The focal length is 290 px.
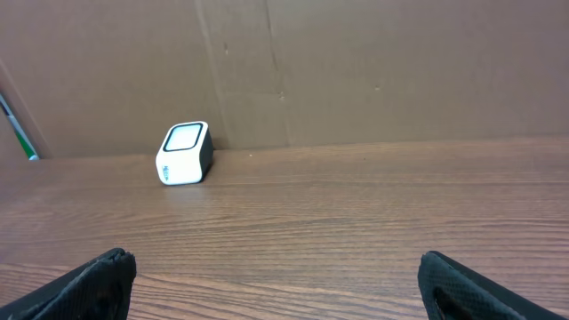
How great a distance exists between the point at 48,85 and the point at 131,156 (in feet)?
0.991

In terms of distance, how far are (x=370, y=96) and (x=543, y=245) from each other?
0.357 metres

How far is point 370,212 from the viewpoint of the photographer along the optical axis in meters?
0.405

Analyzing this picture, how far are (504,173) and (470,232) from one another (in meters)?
0.164

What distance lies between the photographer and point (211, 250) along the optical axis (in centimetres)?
38.4

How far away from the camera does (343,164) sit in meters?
0.543

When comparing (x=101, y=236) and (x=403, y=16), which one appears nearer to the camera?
(x=101, y=236)

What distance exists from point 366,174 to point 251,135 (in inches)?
11.54

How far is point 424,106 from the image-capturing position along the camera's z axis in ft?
1.815

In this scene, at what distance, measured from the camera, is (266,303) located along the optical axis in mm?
297

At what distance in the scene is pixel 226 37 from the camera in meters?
0.585

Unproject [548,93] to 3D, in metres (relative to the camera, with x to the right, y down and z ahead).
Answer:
(0.463, -0.113, 0.495)

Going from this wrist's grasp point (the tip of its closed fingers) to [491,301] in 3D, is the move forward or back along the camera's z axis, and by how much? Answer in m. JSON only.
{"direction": "back", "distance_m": 0.031}

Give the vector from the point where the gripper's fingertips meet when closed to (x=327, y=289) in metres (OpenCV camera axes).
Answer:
(0.048, 0.102, 0.206)

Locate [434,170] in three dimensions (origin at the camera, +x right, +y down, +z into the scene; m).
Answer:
(0.252, 0.019, 0.475)

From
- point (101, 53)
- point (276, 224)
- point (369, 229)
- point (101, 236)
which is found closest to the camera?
point (369, 229)

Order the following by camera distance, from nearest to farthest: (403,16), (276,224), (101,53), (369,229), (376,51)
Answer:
(369,229) < (276,224) < (403,16) < (376,51) < (101,53)

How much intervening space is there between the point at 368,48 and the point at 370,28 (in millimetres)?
35

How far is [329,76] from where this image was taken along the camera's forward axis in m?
0.570

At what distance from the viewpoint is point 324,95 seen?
23.25 inches

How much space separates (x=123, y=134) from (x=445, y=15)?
0.786 m

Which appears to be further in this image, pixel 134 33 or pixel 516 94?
pixel 134 33

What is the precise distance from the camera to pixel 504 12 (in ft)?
1.504

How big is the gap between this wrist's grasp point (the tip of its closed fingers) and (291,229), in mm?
309

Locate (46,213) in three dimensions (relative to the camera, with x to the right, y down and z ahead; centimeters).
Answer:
(-45.1, 10.6, 54.8)

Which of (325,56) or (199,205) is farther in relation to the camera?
(325,56)

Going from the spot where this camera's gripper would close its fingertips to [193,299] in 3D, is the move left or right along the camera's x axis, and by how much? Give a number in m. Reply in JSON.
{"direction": "left", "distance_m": 0.097}
